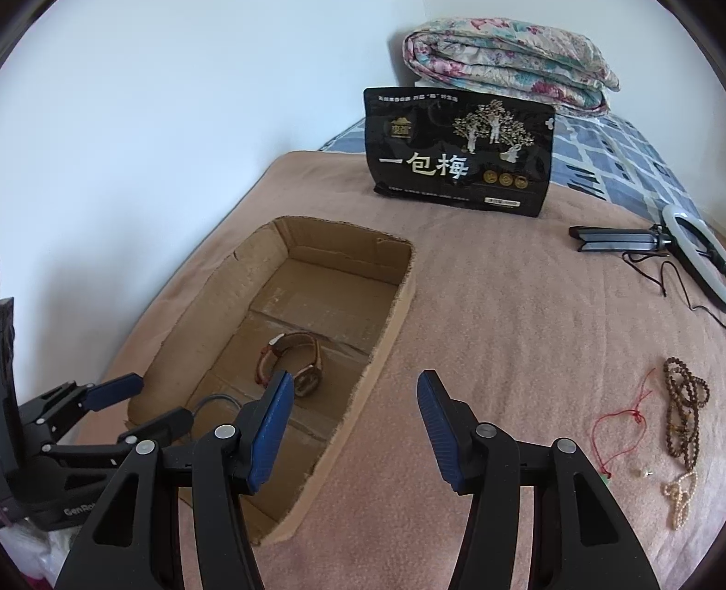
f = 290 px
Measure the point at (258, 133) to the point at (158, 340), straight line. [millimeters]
About 395 millimeters, straight-line.
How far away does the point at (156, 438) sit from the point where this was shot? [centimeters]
11.2 centimeters from the camera.
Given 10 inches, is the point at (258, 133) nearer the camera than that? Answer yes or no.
no
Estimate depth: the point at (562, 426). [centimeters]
16.9 centimeters, roughly.
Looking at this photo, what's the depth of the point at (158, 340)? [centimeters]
It's roughly 29.0 centimeters from the lens.
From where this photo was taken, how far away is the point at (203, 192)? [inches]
The camera is 15.3 inches from the point at (203, 192).
